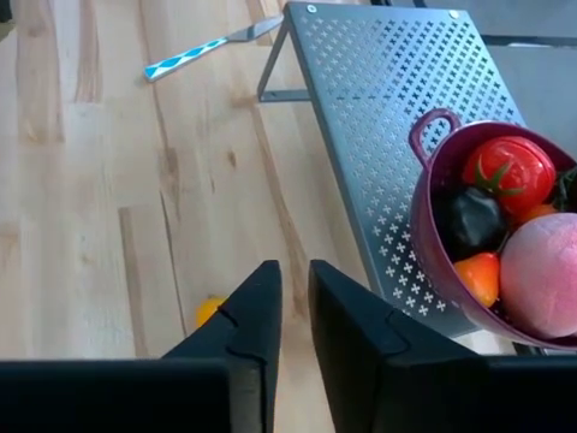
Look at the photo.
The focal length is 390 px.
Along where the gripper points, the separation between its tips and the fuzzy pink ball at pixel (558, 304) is 3.0 in.
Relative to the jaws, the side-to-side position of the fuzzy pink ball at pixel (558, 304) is 5.6 in right.
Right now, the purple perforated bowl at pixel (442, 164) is 7.7 in from the gripper tips.
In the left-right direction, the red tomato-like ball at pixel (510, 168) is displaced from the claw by 5.8 in right.
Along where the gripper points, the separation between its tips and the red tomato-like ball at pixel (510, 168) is 5.9 in.
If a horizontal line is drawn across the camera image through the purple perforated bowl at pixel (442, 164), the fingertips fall below it.
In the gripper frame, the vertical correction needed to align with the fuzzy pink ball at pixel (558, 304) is 2.4 in down.
